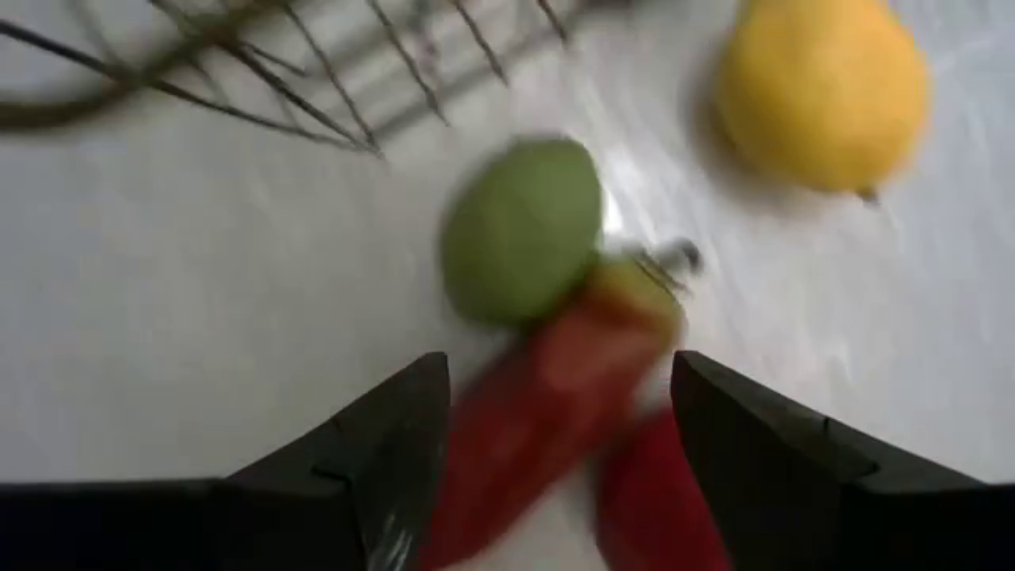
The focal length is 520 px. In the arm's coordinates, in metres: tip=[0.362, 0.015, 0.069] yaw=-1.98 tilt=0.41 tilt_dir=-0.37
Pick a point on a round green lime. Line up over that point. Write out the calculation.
Round green lime: at (520, 233)
Where the gripper would land: (555, 360)
Error right in the image ≈ -0.010 m
Error up in the image ≈ 0.035 m
Image right, in the arm's axes = (cos(yaw), sin(yaw)) = (cos(-1.98), sin(-1.98)) = (-0.398, -0.917)
Image up, in the arm's axes = (-sin(yaw), cos(yaw)) = (0.917, -0.398)
Move = error right × image right + error up × image up = -0.010 × (-0.398, -0.917) + 0.035 × (0.917, -0.398) = (0.036, -0.005) m
Target = tip + move = (0.362, 0.015) + (0.036, -0.005) = (0.398, 0.010) m
Distance to move = √(0.036² + (-0.005)²) = 0.036 m
Lined up to begin with (within 0.02 m)? 0.036 ≥ 0.02, so no
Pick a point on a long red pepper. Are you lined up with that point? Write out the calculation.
Long red pepper: at (546, 403)
Where the gripper would land: (555, 360)
Error right in the image ≈ -0.002 m
Error up in the image ≈ -0.012 m
Image right, in the arm's axes = (cos(yaw), sin(yaw)) = (cos(-1.98), sin(-1.98)) = (-0.398, -0.917)
Image up, in the arm's axes = (-sin(yaw), cos(yaw)) = (0.917, -0.398)
Move = error right × image right + error up × image up = -0.002 × (-0.398, -0.917) + (-0.012) × (0.917, -0.398) = (-0.010, 0.007) m
Target = tip + move = (0.362, 0.015) + (-0.010, 0.007) = (0.352, 0.022) m
Distance to move = √((-0.010)² + 0.007²) = 0.012 m
Lined up (within 0.02 m)? 0.012 < 0.02, so yes
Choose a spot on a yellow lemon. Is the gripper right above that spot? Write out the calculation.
Yellow lemon: at (822, 88)
Where the gripper would land: (555, 360)
Error right in the image ≈ 0.073 m
Error up in the image ≈ 0.075 m
Image right, in the arm's axes = (cos(yaw), sin(yaw)) = (cos(-1.98), sin(-1.98)) = (-0.398, -0.917)
Image up, in the arm's axes = (-sin(yaw), cos(yaw)) = (0.917, -0.398)
Move = error right × image right + error up × image up = 0.073 × (-0.398, -0.917) + 0.075 × (0.917, -0.398) = (0.040, -0.097) m
Target = tip + move = (0.362, 0.015) + (0.040, -0.097) = (0.402, -0.082) m
Distance to move = √(0.040² + (-0.097)²) = 0.105 m
Lined up (within 0.02 m)? 0.105 ≥ 0.02, so no
